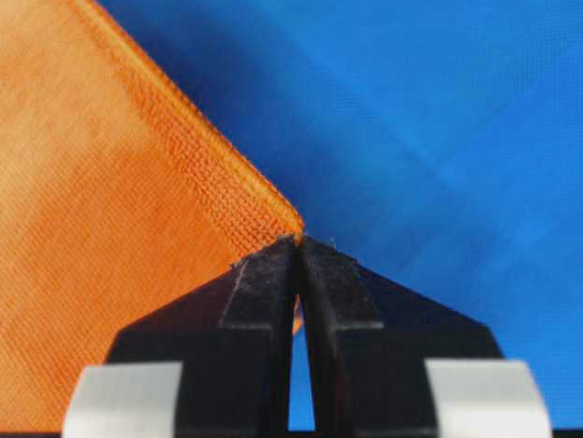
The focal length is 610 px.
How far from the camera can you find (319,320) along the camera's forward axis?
112 millimetres

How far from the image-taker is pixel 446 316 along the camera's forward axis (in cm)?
10.1

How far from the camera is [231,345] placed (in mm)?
91

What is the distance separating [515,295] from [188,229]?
4.18 inches

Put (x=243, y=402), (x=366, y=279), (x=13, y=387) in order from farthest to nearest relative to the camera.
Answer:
(x=13, y=387) > (x=366, y=279) > (x=243, y=402)

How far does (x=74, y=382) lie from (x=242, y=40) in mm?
130

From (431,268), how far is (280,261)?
7.8 centimetres

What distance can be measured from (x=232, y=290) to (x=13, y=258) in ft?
0.365

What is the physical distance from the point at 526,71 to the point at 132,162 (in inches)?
5.26

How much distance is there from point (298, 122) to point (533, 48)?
0.082m

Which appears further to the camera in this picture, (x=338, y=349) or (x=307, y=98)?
(x=307, y=98)

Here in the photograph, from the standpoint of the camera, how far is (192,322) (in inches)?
3.90

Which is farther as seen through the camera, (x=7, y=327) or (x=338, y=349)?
(x=7, y=327)

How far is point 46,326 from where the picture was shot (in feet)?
0.628

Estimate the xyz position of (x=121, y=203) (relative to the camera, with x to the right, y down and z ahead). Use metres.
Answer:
(-0.054, -0.005, 0.194)

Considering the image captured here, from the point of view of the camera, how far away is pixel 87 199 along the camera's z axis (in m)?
0.195

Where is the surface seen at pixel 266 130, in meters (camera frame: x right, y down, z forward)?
(-0.009, -0.031, 0.213)

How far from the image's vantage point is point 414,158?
0.205m

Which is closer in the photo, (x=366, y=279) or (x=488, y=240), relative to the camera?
(x=366, y=279)

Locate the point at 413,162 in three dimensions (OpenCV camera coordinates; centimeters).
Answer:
(4.1, -1.9, 20.5)

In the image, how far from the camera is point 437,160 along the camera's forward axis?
0.670 feet

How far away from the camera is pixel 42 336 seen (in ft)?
0.626

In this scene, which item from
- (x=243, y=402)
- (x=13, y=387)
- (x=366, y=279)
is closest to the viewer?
(x=243, y=402)
